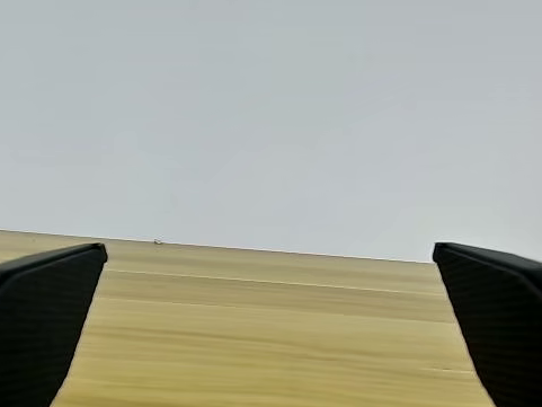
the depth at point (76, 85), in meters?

0.620 meters.

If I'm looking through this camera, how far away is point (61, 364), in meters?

0.077 meters.

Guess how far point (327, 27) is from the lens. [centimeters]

59.5 centimeters.

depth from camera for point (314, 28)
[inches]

23.4 inches.

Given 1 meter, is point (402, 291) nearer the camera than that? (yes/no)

Yes.

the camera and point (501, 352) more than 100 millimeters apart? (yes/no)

No.

